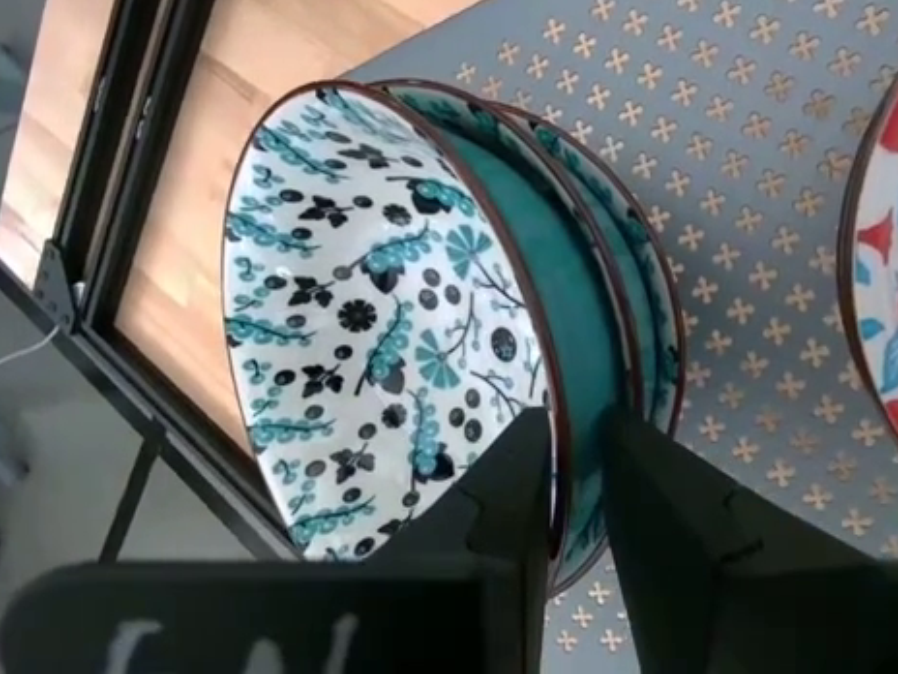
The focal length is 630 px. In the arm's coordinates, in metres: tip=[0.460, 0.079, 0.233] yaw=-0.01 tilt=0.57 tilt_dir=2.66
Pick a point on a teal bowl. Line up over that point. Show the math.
Teal bowl: pixel (562, 241)
Where the gripper would land: (704, 370)
Error right in the picture ~ -0.003 m
Error up in the picture ~ 0.035 m
Picture right, in the arm's axes = (cos(yaw), sin(yaw)) = (cos(-0.01), sin(-0.01)) = (1.000, -0.010)
Picture up, in the arm's axes = (-sin(yaw), cos(yaw)) = (0.010, 1.000)
Move = error right * picture right + error up * picture up = -0.003 * (1.000, -0.010) + 0.035 * (0.010, 1.000) = (-0.003, 0.035) m
New position = tip + move = (0.460, 0.079) + (-0.003, 0.035) = (0.457, 0.114) m
Length of the move = sqrt((-0.003)**2 + 0.035**2) = 0.035 m
Lined up before the move (within 0.02 m)? 0.035 >= 0.02, so no
